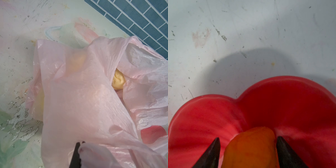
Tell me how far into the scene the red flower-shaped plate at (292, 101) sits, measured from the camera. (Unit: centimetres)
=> 8.9 cm
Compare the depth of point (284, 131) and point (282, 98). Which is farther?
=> Point (284, 131)
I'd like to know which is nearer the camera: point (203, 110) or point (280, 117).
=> Point (203, 110)
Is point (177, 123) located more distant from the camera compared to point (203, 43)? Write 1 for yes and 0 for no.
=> 0
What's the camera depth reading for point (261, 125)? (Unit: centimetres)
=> 12.0 cm
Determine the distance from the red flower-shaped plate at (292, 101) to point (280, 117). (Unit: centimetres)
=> 3.1 cm
